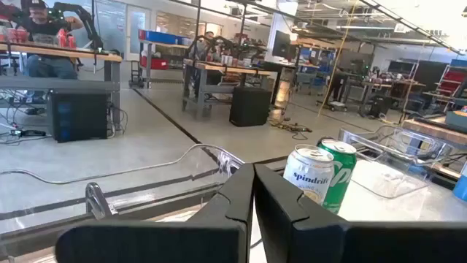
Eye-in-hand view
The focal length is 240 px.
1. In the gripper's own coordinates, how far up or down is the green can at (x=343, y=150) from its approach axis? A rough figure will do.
0.10 metres down
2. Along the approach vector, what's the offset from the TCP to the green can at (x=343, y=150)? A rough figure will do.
0.25 metres
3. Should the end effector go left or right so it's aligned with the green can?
right
